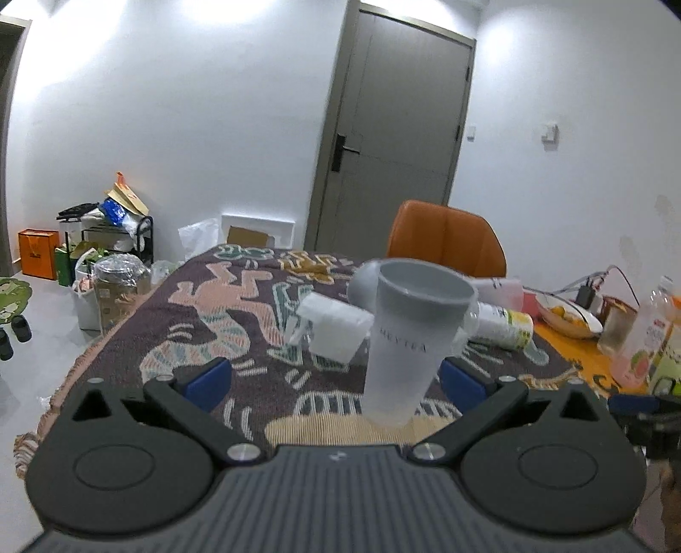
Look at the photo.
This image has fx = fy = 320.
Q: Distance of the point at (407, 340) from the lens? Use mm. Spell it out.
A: Two hundred thirty millimetres
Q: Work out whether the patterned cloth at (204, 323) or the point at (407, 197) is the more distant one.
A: The point at (407, 197)
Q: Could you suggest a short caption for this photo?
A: A gripper reaches over a table covered with a dark patterned cloth in a white-walled room.
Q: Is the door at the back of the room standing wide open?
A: No, it's closed.
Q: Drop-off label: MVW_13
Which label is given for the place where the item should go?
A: The drop-off label is MVW_13.
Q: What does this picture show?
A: It shows a black gripper in front of a table with a patterned cloth, cups, bottles and other items on it, with an orange-brown chair and a grey door behind.
